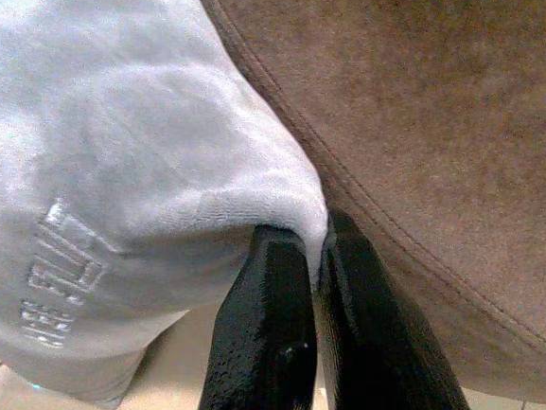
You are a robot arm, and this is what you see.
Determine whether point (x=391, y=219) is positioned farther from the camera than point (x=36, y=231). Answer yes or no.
yes
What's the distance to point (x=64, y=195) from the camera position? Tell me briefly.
Looks like 115 mm.
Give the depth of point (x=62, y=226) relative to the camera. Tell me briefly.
Roughly 121 mm.
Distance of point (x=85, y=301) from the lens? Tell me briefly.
That's 150 mm.
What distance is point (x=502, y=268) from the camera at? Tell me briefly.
Close to 182 mm.
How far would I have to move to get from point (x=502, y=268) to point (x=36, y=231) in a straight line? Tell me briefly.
Looks like 194 mm.
